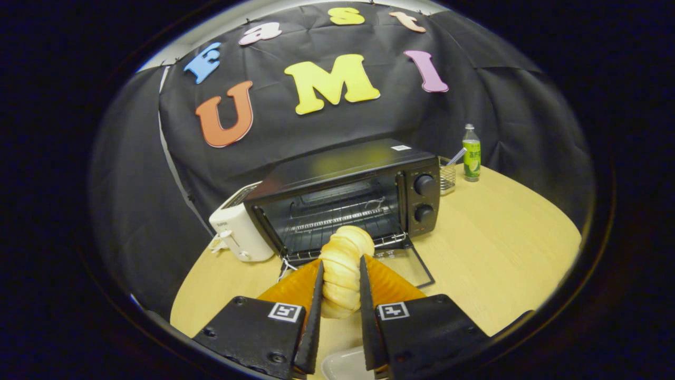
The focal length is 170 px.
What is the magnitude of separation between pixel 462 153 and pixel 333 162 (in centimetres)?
33.3

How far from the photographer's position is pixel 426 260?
0.809 feet

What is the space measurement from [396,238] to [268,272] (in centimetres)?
27.2

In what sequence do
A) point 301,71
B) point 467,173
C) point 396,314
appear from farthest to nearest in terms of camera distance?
1. point 301,71
2. point 467,173
3. point 396,314

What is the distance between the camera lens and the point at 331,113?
0.564 meters

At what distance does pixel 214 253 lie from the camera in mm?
377

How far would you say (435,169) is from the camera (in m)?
0.231

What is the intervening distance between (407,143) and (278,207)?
21.82 inches

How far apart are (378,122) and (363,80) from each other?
0.221 metres

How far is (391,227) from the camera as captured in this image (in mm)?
319

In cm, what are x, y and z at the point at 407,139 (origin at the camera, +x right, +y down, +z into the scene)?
(26.1, -24.3, 61.5)

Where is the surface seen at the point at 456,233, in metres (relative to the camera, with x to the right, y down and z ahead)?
(0.235, 0.096, 0.279)

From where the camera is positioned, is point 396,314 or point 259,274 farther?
point 259,274

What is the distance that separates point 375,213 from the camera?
0.367 meters

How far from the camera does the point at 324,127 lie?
22.82 inches

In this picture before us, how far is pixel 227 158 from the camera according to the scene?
1.847ft

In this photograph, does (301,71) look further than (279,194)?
Yes
